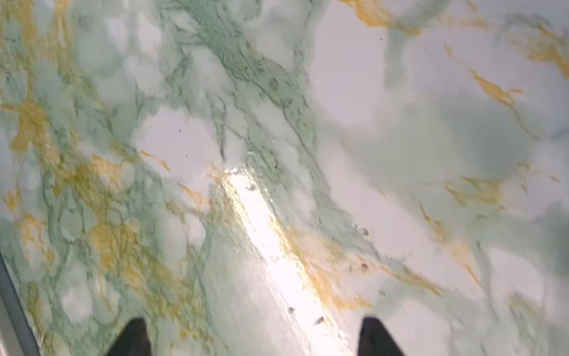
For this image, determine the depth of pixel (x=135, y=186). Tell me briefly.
Looks like 9.2 inches.
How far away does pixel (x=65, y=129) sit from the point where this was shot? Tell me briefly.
I'd estimate 9.8 inches.
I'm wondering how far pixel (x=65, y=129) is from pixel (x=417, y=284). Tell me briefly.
approx 7.4 inches
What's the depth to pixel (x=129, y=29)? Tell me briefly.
8.7 inches, roughly.
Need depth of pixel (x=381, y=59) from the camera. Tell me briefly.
Approximately 7.4 inches.
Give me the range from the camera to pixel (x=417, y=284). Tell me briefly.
It's 7.8 inches away.
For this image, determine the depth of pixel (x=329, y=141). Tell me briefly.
7.8 inches.
